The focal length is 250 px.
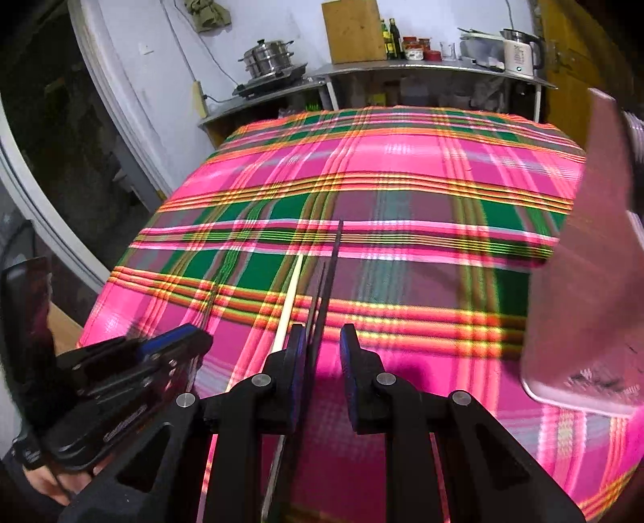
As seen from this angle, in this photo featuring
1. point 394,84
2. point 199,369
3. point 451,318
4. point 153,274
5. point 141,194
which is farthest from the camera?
point 141,194

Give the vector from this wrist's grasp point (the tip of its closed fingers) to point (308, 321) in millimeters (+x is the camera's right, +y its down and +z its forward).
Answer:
(-9, -3, 32)

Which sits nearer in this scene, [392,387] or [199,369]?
[392,387]

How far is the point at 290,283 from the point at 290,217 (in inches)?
2.99

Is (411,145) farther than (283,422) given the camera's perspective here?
Yes

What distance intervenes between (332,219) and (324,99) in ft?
3.327

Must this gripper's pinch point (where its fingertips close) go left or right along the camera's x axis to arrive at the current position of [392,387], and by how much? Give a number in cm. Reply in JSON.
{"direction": "right", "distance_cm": 2.3}

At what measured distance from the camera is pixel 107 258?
1.823m

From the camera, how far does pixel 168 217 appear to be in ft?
1.070

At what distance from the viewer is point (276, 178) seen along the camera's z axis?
290 mm

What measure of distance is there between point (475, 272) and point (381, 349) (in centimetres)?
8.5

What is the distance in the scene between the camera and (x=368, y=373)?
8.5cm

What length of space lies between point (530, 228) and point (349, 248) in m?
0.161

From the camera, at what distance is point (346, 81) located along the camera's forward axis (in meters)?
1.027

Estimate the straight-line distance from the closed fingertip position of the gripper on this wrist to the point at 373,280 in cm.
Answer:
6.0

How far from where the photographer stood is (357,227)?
0.657ft

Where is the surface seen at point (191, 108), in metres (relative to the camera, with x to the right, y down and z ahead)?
(-0.679, -0.857, 0.981)

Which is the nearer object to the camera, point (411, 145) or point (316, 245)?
point (316, 245)

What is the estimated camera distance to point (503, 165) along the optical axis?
0.677ft

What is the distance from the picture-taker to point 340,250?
191 millimetres

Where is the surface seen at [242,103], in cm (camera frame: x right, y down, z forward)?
(-38.5, -83.4, 99.1)

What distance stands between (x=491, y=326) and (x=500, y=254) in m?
0.061

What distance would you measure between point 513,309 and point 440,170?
0.158 m

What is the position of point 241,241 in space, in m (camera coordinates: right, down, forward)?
(-0.075, -0.027, 0.231)

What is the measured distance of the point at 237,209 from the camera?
271 millimetres

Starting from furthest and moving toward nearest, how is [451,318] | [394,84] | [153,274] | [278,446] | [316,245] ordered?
[394,84] > [153,274] > [316,245] > [451,318] > [278,446]

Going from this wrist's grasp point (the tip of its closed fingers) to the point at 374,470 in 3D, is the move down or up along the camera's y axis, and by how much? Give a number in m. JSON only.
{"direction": "down", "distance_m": 0.066}
